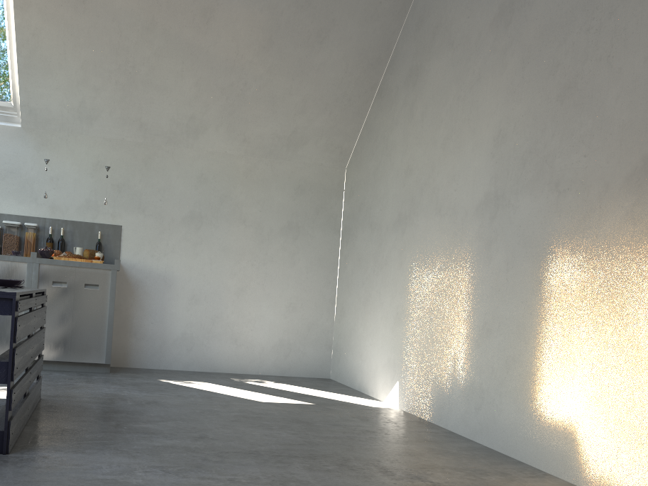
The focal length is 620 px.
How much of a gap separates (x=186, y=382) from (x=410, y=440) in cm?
235

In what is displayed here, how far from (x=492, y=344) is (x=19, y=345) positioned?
2954mm

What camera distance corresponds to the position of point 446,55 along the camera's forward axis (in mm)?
5301

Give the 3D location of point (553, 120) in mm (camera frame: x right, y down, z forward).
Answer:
(1344, -711, 3990)

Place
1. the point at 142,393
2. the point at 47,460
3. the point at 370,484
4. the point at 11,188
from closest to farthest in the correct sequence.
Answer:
the point at 47,460
the point at 370,484
the point at 142,393
the point at 11,188

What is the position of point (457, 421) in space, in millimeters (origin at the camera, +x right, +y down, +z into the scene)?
(937, 1284, 4526)

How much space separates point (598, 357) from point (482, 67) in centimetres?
230

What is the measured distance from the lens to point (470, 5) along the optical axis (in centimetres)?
503

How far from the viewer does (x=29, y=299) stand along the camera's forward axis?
3.21 metres

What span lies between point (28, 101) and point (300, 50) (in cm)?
267

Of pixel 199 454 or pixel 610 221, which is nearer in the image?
pixel 199 454

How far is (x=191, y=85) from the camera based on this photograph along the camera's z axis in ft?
19.9

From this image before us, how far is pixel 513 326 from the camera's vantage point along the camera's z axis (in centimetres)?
409

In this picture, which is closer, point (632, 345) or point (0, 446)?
point (0, 446)

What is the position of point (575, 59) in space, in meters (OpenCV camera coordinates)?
(1.41, -1.03, 3.89)

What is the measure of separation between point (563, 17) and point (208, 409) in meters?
3.40

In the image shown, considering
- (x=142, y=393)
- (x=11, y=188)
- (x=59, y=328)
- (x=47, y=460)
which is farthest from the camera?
(x=11, y=188)

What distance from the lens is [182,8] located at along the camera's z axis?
5574 millimetres

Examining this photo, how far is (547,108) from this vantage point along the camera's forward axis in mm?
4059

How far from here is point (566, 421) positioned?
3.56 m

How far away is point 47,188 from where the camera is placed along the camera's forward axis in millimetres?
6038

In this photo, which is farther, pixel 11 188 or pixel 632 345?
pixel 11 188

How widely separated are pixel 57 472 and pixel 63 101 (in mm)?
4317
